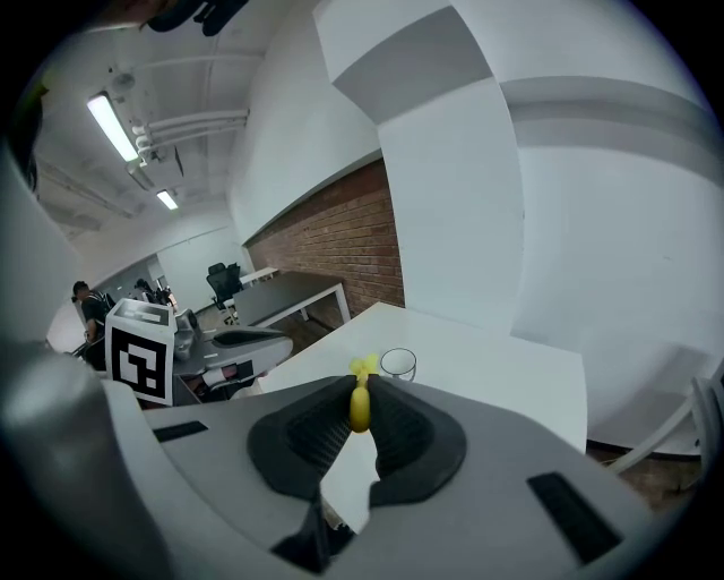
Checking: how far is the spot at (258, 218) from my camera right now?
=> roughly 1.93m
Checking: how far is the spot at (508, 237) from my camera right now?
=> roughly 0.35m
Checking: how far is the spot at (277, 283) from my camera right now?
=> roughly 1.61m
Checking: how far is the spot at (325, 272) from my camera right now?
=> roughly 1.49m
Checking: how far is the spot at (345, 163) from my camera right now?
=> roughly 0.68m
